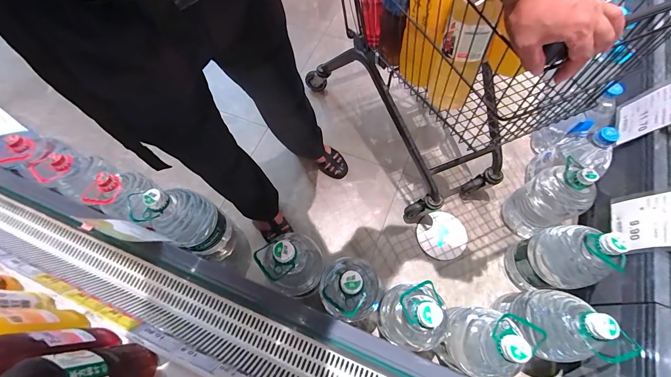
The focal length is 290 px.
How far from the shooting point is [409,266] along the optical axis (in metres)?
0.982

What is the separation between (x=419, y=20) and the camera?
1.956 ft

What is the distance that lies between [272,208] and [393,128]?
1.885 feet

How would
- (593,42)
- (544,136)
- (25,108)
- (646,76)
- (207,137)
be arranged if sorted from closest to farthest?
(593,42) → (207,137) → (646,76) → (544,136) → (25,108)

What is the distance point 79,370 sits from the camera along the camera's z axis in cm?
41.1

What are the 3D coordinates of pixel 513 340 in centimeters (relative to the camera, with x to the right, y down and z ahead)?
(35.9, 30.7, 59.2)

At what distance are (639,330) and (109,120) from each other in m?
1.101

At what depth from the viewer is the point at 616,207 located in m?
0.746

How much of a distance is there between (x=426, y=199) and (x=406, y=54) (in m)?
0.457

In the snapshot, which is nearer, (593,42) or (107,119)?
(593,42)

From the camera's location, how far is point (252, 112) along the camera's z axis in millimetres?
1184

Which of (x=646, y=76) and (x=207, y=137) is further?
(x=646, y=76)

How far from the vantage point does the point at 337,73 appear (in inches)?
51.69

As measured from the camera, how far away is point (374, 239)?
1.016m

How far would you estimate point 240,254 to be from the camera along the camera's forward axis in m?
1.013

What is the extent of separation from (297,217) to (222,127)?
493mm

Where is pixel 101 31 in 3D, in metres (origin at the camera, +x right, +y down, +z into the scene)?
(-0.297, -0.199, 0.372)

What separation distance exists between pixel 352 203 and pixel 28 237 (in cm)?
92.4

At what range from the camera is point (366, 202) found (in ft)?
3.583

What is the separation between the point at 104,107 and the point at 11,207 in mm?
649

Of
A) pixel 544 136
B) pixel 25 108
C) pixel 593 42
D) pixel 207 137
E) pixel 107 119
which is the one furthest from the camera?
pixel 25 108

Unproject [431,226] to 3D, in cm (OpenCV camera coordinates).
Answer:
(33.4, 13.4, 102.5)
